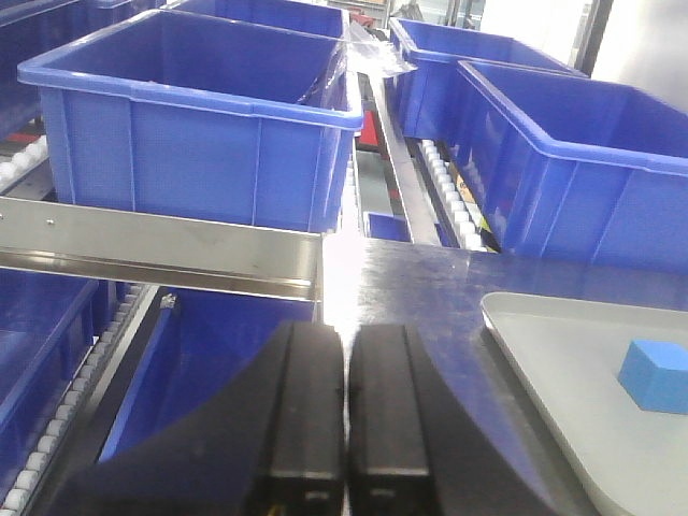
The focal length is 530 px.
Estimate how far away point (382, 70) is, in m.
0.771
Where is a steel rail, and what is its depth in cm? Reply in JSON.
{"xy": [162, 248], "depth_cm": 62.6}
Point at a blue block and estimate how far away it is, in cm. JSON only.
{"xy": [654, 376], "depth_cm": 35.2}
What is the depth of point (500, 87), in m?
0.972
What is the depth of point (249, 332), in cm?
121.0
